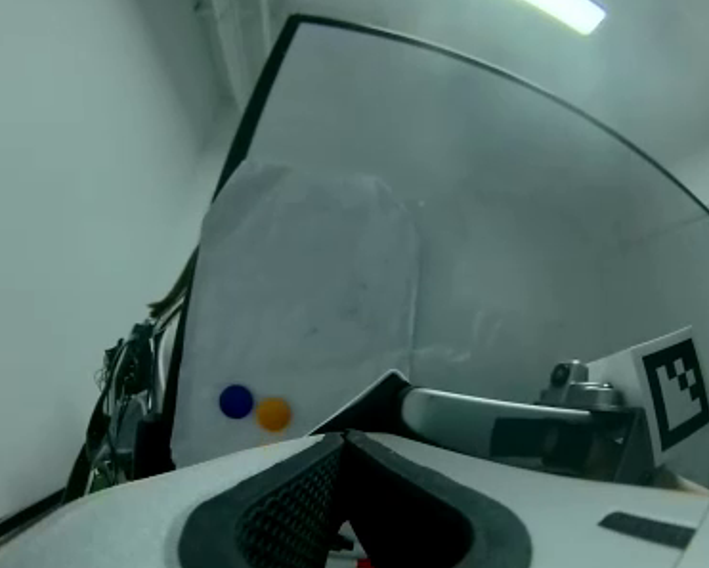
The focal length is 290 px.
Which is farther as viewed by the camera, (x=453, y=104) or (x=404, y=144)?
(x=453, y=104)

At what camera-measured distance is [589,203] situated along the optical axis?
37.1 centimetres

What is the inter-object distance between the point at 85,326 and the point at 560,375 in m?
2.05

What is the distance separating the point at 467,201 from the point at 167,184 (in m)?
2.38

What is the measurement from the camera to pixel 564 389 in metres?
0.17

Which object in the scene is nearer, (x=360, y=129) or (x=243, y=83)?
(x=360, y=129)

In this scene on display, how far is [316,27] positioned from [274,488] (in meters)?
0.53

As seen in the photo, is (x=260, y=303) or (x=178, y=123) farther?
(x=178, y=123)

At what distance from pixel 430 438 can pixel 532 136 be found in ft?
1.45

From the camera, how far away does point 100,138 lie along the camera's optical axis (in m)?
1.16

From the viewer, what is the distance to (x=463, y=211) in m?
0.32

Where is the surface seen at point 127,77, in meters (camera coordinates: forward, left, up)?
(1.198, 1.311, 1.238)

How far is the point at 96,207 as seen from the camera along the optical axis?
4.149ft

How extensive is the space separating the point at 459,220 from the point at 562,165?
237 mm

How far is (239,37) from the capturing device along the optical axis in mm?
1789

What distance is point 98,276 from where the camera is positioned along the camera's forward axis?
1.37 meters

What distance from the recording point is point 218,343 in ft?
0.78

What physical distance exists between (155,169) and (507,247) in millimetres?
2298

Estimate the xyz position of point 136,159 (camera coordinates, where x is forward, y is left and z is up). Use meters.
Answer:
(1.518, 1.412, 0.831)

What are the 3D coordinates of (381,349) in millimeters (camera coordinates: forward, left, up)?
(264, -25, -60)

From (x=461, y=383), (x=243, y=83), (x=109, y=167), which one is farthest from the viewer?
(x=243, y=83)

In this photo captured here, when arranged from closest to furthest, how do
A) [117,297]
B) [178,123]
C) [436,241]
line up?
[436,241] → [117,297] → [178,123]

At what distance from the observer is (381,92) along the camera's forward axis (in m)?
0.34
